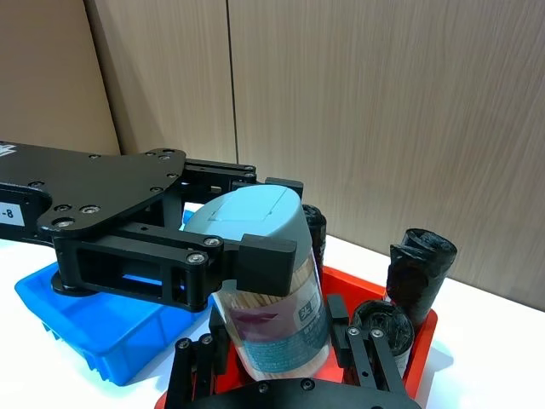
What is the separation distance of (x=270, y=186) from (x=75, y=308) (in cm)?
43.9

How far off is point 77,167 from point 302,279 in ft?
0.351

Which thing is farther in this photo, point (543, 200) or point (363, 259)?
point (363, 259)

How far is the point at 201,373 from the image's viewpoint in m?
0.127

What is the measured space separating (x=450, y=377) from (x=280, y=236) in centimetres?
36.9

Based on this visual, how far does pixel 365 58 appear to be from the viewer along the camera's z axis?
45.1 centimetres

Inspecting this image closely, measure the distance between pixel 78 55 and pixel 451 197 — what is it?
81.6 centimetres

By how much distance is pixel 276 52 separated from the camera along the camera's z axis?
1.728 feet

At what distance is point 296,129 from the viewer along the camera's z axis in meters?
0.562

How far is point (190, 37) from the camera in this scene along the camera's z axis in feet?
2.019

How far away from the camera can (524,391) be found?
0.353 m

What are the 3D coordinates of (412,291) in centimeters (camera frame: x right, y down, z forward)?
(13.3, 8.1, 31.2)

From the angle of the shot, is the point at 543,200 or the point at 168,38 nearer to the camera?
the point at 543,200

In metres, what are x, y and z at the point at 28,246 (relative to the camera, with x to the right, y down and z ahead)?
(-0.437, 0.075, 0.598)

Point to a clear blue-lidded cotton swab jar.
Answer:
(287,332)

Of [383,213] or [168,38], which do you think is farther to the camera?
[168,38]

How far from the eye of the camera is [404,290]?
1.039 feet

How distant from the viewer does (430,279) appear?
0.988ft
